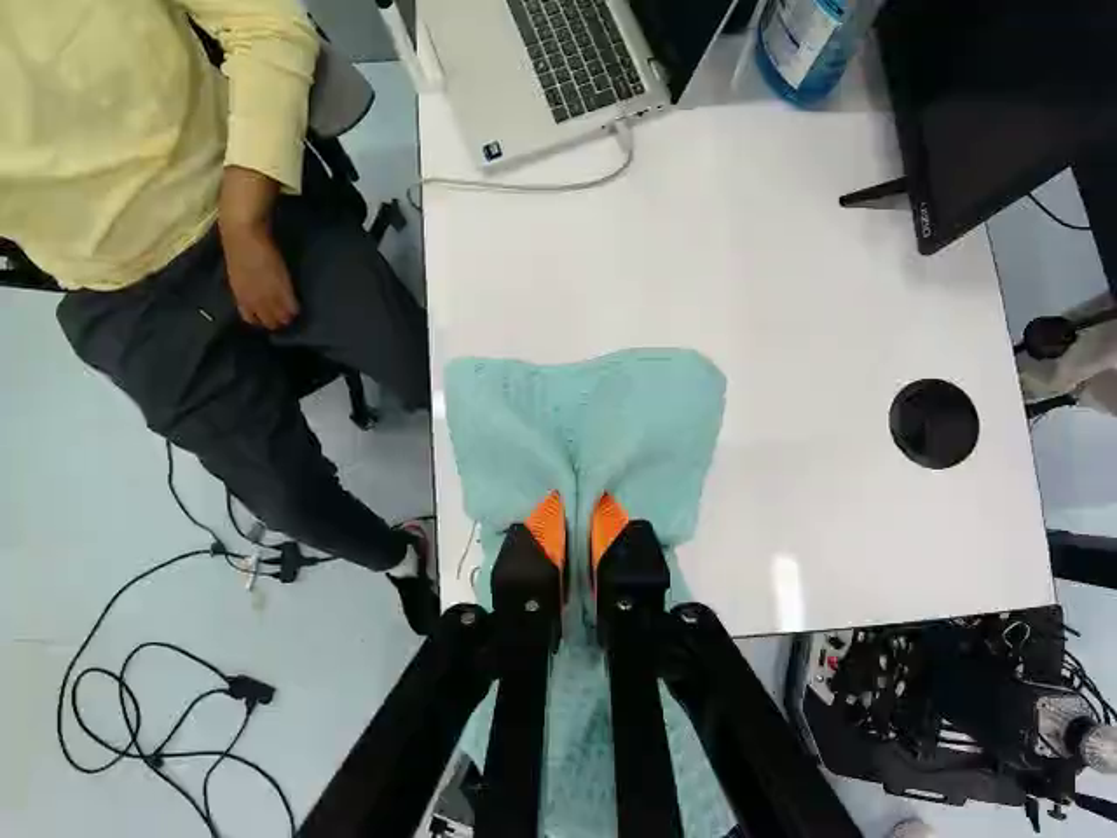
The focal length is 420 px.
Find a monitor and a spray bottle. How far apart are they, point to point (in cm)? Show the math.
Monitor: pixel (1006, 103), depth ≈ 29.2 cm
Spray bottle: pixel (807, 41), depth ≈ 38.7 cm
Offset across the image ≈ 16.3 cm
Depth offset = 38.7 - 29.2 = 9.5 cm
Straight-line distance = √(offset across the image² + depth offset²) = √(16.3² + 9.5²) = 18.9 cm
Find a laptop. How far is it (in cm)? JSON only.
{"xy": [568, 61], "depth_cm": 44.7}
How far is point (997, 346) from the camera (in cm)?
41.3
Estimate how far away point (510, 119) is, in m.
0.45
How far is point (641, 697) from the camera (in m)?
0.10
